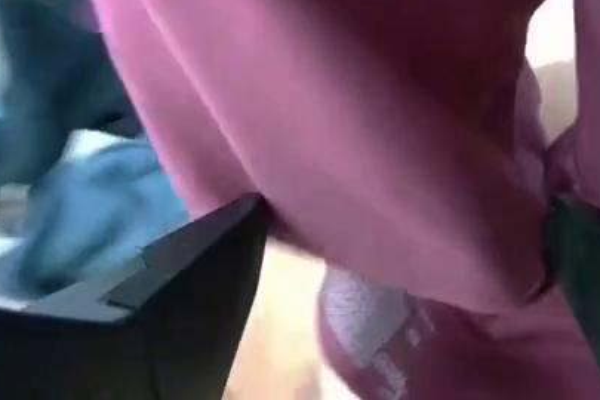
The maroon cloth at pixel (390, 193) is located 13 mm from the end effector's fingertips.
